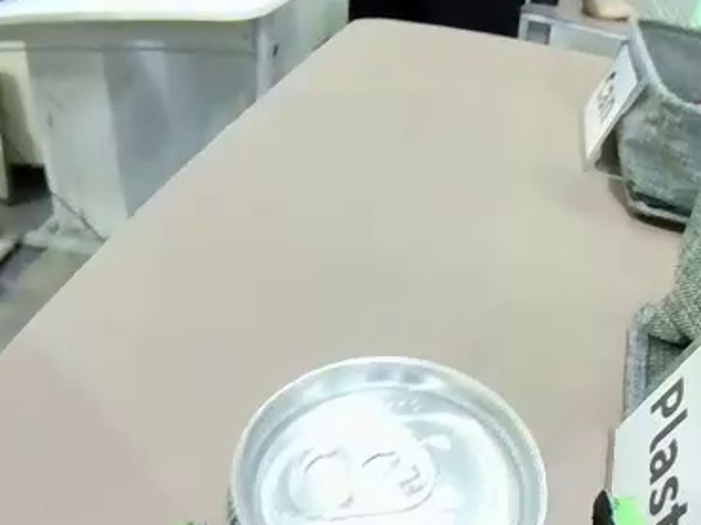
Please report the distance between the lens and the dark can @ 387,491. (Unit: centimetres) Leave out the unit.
10.7
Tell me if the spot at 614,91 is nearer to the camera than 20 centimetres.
No.
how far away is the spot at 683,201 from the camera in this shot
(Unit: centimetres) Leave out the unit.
41.8
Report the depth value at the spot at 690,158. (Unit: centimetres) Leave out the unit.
39.8
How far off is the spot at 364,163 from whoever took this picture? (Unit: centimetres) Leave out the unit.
48.1
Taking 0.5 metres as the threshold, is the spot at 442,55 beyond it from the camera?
Yes.
